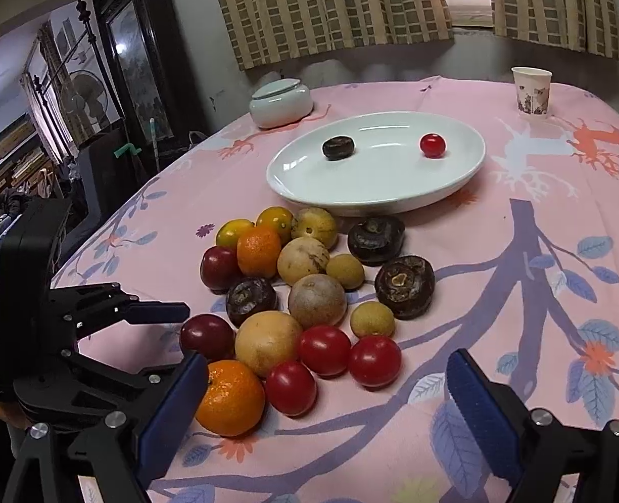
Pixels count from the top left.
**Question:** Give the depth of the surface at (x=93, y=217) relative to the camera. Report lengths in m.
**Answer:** 1.781 m

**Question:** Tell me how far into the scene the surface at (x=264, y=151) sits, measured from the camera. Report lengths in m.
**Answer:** 0.509 m

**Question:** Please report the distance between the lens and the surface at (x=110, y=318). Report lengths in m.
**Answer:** 0.197 m

